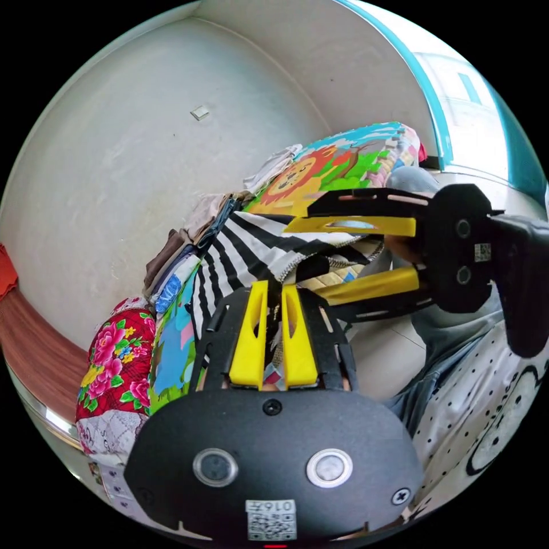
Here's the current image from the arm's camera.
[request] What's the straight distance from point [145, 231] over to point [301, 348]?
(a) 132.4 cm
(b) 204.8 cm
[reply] a
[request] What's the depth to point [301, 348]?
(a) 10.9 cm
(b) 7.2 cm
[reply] b
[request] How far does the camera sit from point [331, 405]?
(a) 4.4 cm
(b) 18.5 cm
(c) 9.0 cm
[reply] a
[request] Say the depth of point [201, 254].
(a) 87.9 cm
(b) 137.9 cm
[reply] a
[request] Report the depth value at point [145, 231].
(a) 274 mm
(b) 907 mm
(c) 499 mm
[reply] b
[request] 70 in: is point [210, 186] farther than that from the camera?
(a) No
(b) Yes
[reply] a
